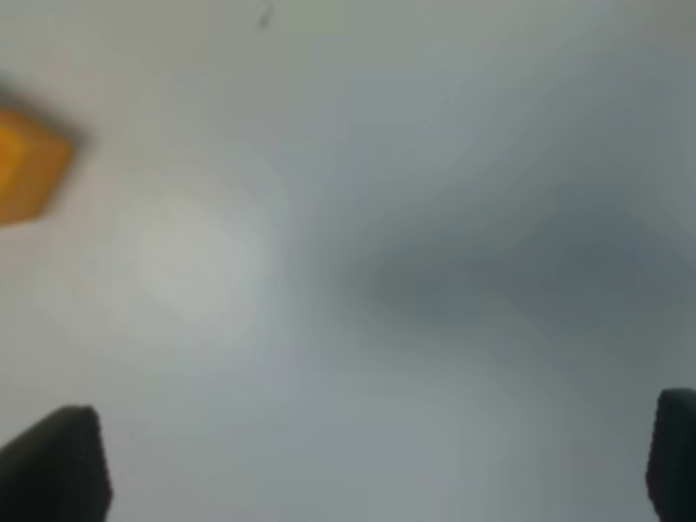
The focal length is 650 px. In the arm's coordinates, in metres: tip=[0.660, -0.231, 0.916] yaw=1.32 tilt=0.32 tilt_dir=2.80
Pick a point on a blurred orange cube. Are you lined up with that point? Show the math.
Blurred orange cube: at (27, 163)
Going straight down, the gripper lands at: (345, 309)
Gap right in the picture ≈ -0.123 m
Gap up in the picture ≈ 0.060 m
Picture right, in the arm's axes = (cos(yaw), sin(yaw)) = (cos(1.32), sin(1.32)) = (0.248, 0.969)
Picture up, in the arm's axes = (-sin(yaw), cos(yaw)) = (-0.969, 0.248)
Move = gap right × picture right + gap up × picture up = -0.123 × (0.248, 0.969) + 0.060 × (-0.969, 0.248) = (-0.089, -0.104) m
Goal = tip + move = (0.660, -0.231) + (-0.089, -0.104) = (0.571, -0.335) m
Length of the move = √((-0.089)² + (-0.104)²) = 0.137 m
Lined up (within 0.02 m)? 0.137 ≥ 0.02, so no
